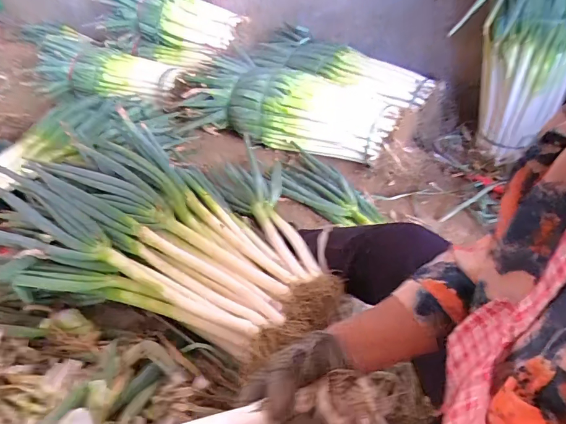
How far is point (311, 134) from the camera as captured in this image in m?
1.326

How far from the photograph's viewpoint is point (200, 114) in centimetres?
150.2

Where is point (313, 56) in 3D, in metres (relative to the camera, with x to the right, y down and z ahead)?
(0.119, -0.598, 1.532)

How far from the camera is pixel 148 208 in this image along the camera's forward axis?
0.860 metres

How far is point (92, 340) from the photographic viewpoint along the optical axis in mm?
771

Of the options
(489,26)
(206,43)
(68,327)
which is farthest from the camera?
(206,43)

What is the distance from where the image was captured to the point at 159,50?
1.934m

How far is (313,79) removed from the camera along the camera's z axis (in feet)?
4.657

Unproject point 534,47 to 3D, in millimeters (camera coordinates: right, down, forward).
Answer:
(662, -433, 1043)

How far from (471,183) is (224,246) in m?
0.796

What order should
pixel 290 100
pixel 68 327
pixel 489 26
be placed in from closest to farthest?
pixel 68 327 < pixel 489 26 < pixel 290 100

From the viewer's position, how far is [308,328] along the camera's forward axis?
0.670 meters

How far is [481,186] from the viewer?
117.5cm

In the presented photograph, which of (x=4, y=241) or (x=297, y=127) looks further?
(x=297, y=127)

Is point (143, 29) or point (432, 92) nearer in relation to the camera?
point (432, 92)

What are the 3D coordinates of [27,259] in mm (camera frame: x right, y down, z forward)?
(-507, 94, 799)

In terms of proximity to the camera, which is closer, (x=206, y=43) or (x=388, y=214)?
(x=388, y=214)

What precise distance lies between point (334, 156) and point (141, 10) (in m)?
1.272

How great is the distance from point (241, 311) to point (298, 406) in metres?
0.379

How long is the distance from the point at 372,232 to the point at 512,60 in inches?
29.22

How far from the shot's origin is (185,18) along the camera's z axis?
1.833 metres

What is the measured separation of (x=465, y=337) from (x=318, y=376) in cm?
13.3

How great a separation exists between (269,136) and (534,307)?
3.905ft
